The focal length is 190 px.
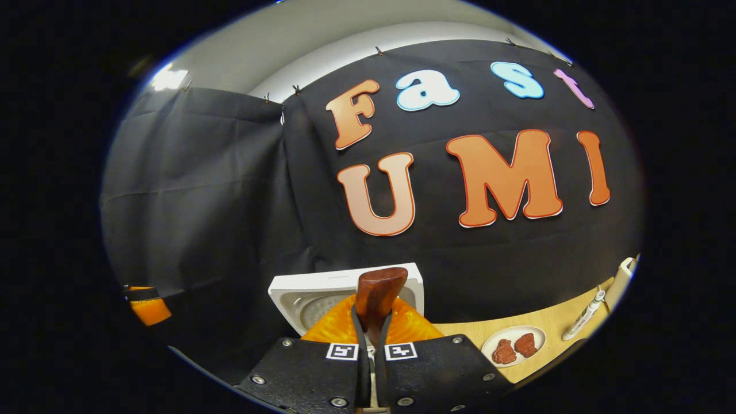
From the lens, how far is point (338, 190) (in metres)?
0.77

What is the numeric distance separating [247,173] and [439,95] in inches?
32.80

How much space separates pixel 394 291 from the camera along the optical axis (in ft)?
0.32

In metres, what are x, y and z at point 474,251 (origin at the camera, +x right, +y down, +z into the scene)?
(0.342, 0.151, 0.520)

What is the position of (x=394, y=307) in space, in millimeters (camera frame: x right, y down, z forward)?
(17, 77, 112)

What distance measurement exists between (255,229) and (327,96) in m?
0.77

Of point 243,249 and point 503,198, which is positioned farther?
point 243,249

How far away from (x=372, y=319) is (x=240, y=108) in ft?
3.60

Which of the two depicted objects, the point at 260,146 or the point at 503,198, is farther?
the point at 260,146

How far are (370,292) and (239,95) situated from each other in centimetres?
117.4

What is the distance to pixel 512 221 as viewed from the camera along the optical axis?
44.9cm

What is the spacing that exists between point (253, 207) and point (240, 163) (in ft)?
0.76

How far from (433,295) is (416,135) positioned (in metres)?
0.66

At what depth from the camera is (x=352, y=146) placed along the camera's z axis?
2.277 ft

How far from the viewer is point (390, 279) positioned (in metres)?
0.10

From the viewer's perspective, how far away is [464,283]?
544 millimetres

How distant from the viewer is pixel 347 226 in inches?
30.40

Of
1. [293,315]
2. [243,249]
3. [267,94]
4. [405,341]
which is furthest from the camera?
[267,94]

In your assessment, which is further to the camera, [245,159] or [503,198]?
[245,159]

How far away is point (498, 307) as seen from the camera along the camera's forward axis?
1.559ft

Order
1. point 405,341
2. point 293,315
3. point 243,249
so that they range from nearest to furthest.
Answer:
point 405,341 → point 293,315 → point 243,249

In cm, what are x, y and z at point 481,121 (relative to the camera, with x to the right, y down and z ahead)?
(36.1, -32.9, 44.9)

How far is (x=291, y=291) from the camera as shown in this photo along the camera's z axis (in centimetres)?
20.6
